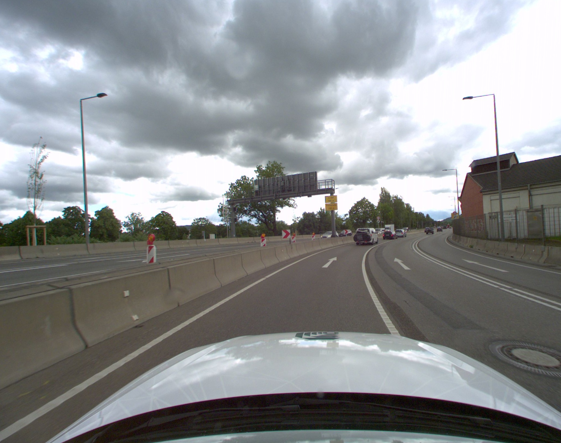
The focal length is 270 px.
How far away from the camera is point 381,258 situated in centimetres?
1459

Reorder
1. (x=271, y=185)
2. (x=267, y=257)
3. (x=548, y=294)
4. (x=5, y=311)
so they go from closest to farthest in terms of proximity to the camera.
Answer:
(x=5, y=311) < (x=548, y=294) < (x=267, y=257) < (x=271, y=185)

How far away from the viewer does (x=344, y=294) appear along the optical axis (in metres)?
6.34

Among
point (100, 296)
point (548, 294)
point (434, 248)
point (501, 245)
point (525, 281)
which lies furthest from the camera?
point (434, 248)

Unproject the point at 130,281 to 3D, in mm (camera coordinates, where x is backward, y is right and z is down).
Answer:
(-4880, -2524, 1019)

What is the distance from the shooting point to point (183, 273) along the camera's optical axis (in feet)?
20.8

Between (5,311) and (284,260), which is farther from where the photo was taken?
(284,260)

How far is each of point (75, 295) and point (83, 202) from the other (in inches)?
807

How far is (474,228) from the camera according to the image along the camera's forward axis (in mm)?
21995

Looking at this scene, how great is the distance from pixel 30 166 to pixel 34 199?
208 cm

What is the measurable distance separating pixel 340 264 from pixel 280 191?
22271 mm

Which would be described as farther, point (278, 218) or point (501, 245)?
point (278, 218)

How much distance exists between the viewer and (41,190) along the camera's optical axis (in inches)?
778

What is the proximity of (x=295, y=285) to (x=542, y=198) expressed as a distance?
27495 millimetres

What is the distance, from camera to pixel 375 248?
2310 centimetres

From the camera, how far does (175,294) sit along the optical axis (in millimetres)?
5871

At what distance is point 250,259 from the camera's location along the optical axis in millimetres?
10506

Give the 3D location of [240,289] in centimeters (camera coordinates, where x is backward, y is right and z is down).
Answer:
(-742, -106, 184)

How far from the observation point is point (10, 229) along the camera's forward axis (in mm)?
85722

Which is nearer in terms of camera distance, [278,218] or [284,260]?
[284,260]

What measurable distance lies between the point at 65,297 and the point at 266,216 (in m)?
48.4

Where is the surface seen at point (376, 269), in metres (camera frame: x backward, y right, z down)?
(-10.64, 4.06, 1.96)

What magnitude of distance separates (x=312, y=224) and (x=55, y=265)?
51.8m
